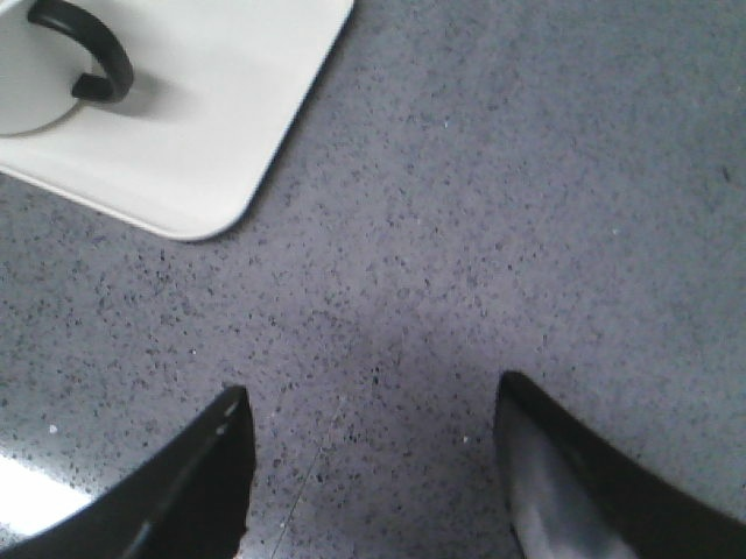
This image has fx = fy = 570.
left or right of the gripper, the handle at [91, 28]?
left
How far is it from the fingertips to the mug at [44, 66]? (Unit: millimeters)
287
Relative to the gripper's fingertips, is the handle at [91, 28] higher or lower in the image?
higher
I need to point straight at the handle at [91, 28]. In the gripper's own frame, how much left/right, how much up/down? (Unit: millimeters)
left 134, up 81
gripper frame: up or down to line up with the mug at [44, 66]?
up
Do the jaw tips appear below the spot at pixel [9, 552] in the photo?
no
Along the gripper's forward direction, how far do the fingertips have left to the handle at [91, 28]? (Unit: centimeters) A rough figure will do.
20
